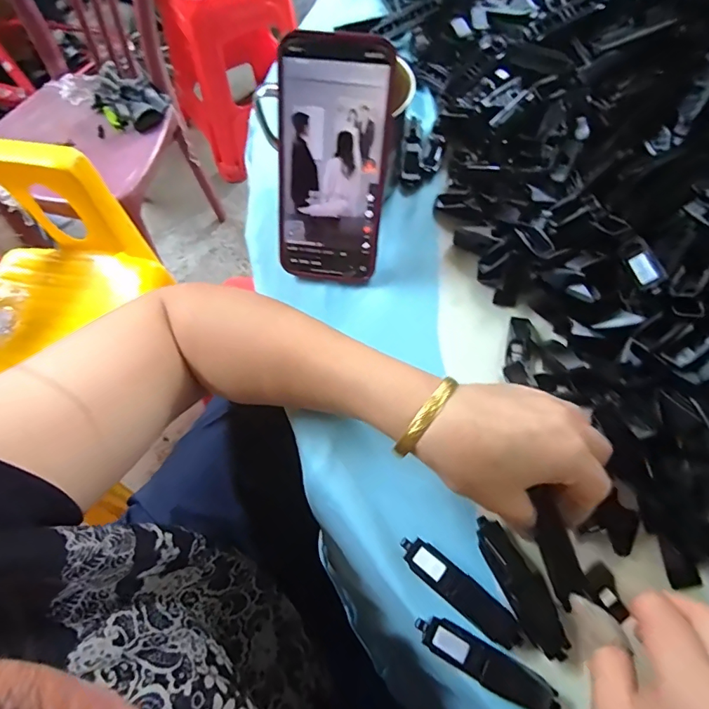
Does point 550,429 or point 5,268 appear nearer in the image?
point 550,429

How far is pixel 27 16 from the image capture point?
1.035 metres

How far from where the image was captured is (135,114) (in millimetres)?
1021

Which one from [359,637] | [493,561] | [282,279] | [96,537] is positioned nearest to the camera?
[96,537]

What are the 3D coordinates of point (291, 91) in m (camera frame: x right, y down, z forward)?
(-0.041, -0.173, 0.300)

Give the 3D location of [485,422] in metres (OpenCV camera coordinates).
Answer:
(0.067, 0.035, 0.232)

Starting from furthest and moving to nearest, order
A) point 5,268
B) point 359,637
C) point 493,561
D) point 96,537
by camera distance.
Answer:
point 5,268, point 359,637, point 493,561, point 96,537

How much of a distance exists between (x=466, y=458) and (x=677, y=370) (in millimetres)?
163

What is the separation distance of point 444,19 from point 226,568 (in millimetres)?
546

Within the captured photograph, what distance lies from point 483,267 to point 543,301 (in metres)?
0.053

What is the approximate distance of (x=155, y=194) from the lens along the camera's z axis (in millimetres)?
1541

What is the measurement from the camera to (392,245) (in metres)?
0.387

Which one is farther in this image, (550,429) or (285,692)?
(285,692)

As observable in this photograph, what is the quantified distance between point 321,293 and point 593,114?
284mm

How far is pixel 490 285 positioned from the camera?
0.359m

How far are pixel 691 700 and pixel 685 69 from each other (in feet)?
1.382

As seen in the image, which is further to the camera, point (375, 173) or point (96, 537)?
point (375, 173)

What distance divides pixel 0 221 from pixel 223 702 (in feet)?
5.258

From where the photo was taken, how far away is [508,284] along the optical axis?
1.146 feet

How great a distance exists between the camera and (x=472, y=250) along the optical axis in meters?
0.372

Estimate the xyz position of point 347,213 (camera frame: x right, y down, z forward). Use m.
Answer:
(-0.005, -0.104, 0.336)

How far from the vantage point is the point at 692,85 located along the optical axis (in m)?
0.360

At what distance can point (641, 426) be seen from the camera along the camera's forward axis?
0.282 metres
